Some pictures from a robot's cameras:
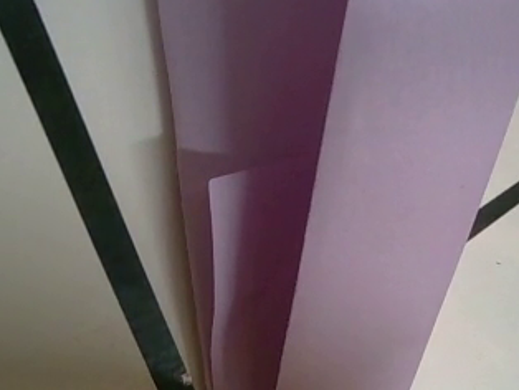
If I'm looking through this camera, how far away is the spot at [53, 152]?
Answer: 67 millimeters
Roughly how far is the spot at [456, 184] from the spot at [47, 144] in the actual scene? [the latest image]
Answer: 44 millimeters
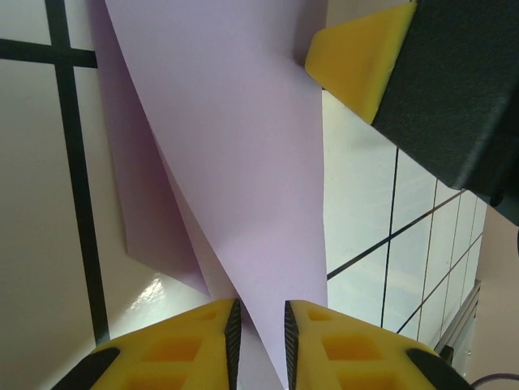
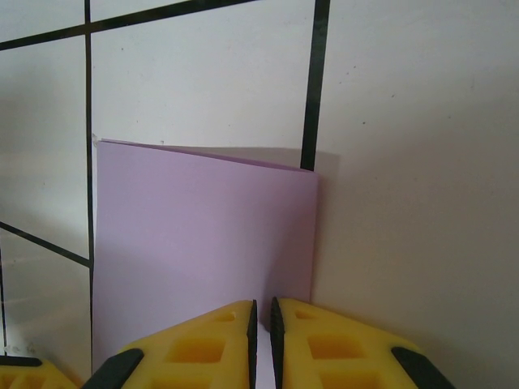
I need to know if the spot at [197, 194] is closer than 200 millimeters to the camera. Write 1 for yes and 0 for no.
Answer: 1
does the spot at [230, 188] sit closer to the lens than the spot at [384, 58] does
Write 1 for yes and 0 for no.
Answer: 0
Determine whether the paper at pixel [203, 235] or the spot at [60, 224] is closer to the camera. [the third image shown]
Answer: the paper at pixel [203, 235]
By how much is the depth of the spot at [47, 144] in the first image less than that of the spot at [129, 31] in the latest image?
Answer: 48 millimeters
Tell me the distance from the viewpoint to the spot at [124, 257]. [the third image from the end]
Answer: 71 millimeters
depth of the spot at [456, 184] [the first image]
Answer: 75 millimeters
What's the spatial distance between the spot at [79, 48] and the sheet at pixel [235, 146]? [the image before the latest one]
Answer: 54 millimeters
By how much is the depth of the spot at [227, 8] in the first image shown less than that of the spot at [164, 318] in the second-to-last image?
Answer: 31 millimeters
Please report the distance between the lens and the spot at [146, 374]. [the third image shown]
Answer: 57 millimeters
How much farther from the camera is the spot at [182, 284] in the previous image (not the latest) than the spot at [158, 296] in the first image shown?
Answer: 34 millimeters
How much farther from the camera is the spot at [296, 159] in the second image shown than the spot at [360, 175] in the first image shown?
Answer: 68 millimeters
